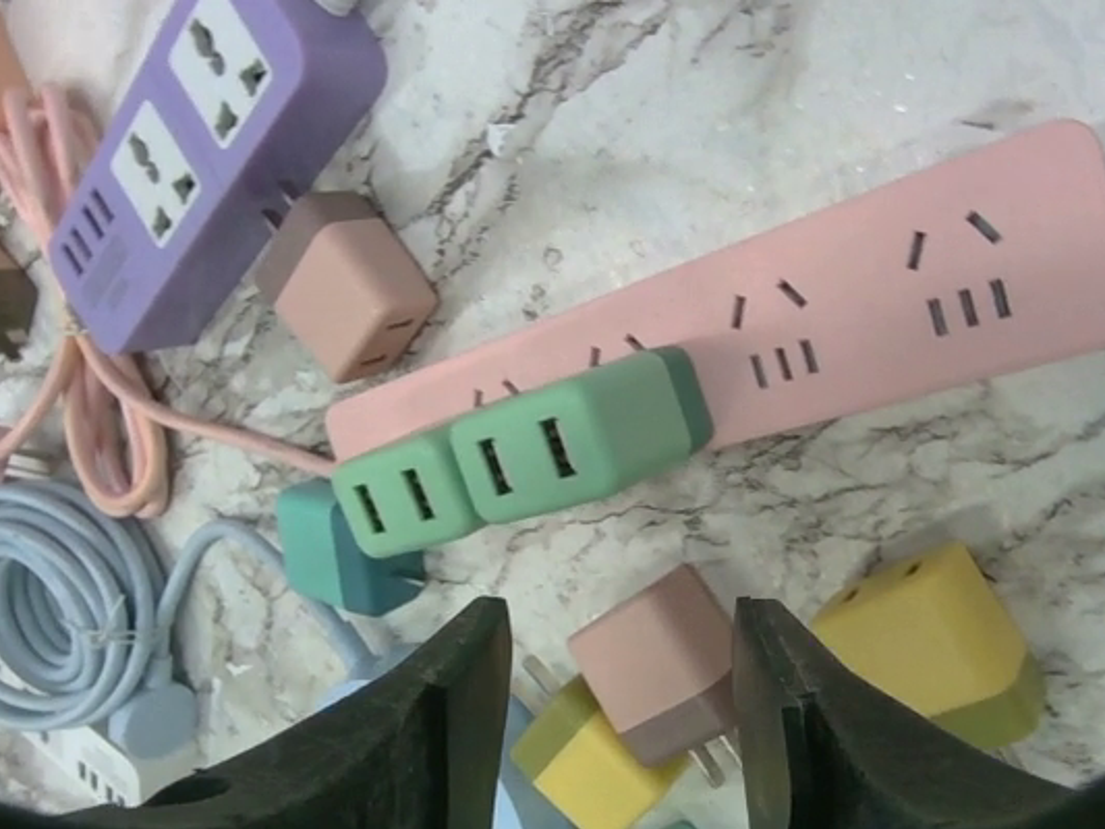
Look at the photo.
If this photo were mirrored horizontally, which would appear on the right, the pink power strip or the teal plug near [564, 444]?
(A) the pink power strip
(B) the teal plug
=> B
Of the statements the pink power strip is nearer or the yellow plug near [577, 761] is nearer, regarding closeness to the lens, which one is an error?
(A) the yellow plug is nearer
(B) the pink power strip is nearer
=> A
Is it false that the pink power strip sits left of the photo's centre?
(A) no
(B) yes
=> B
If the yellow plug near [577, 761] gets picked up only if it is not farther from the camera than the pink power strip, does the yellow plug near [577, 761] get picked up?
(A) yes
(B) no
=> B
